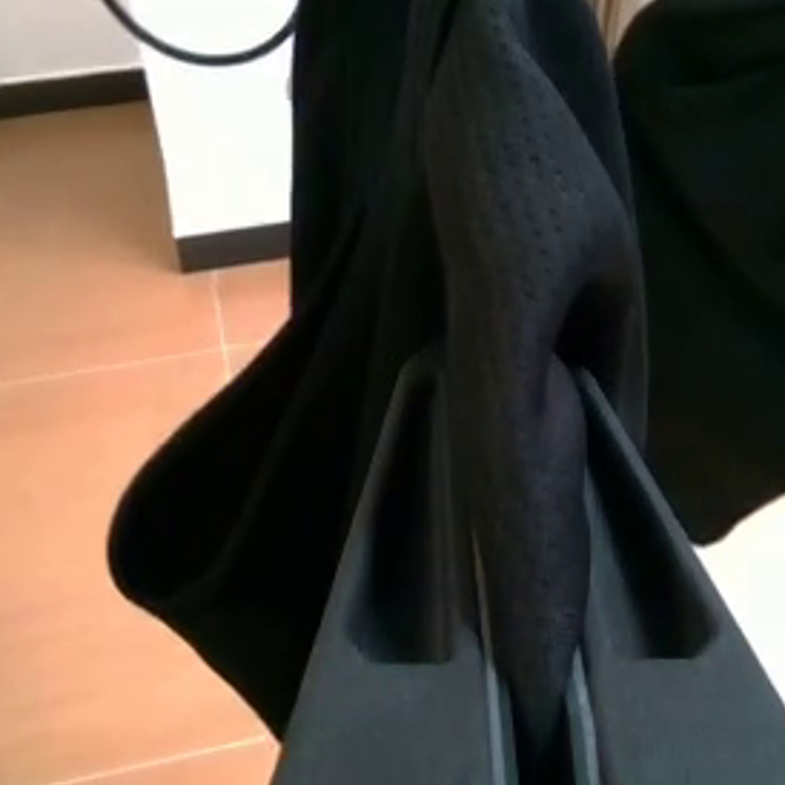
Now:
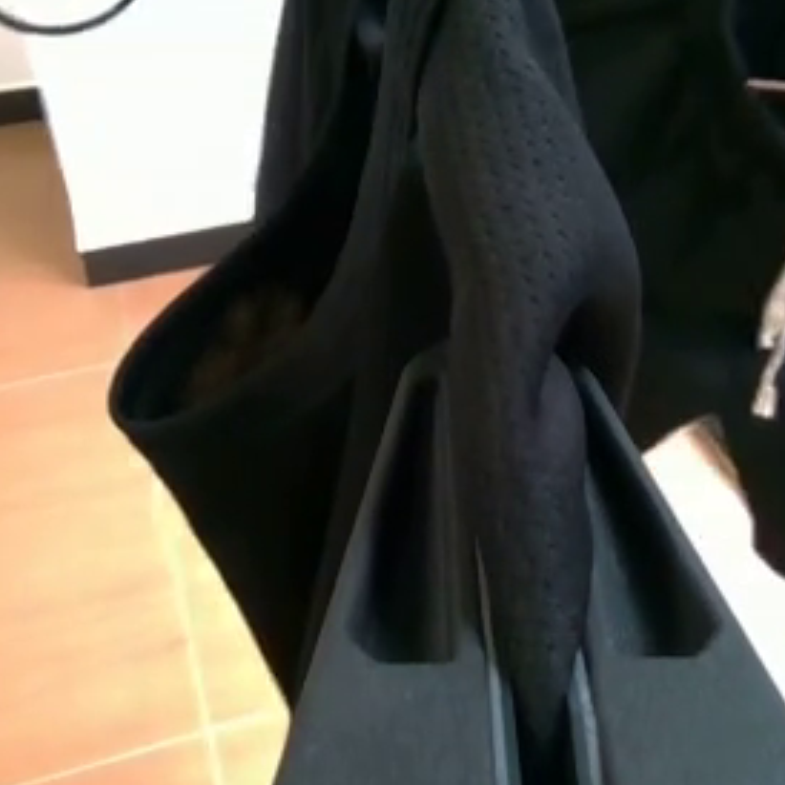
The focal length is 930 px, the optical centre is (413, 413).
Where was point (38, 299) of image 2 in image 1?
[132, 283]
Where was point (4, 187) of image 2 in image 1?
[103, 167]
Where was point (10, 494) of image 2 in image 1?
[100, 478]
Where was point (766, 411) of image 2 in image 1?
out of view
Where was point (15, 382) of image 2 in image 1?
[108, 366]
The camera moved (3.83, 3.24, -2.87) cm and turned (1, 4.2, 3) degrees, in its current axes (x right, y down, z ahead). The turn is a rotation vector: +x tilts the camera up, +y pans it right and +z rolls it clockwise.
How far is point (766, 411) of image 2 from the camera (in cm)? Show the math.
Same point in image 1: out of view, so can't triangulate
Estimated depth: about 58.3 cm
